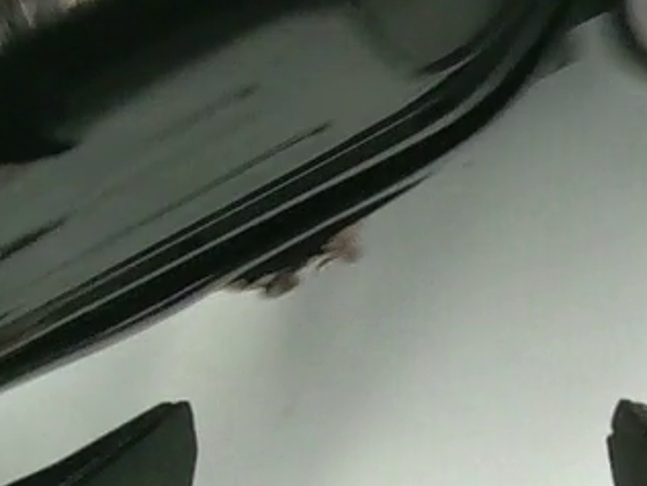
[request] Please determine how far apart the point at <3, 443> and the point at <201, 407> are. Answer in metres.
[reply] 0.100
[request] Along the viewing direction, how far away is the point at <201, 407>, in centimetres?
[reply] 33.7
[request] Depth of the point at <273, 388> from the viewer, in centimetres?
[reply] 32.8
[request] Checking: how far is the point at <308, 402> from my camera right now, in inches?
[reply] 12.8
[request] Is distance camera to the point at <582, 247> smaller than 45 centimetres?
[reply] yep
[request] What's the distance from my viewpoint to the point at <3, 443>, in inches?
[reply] 14.5
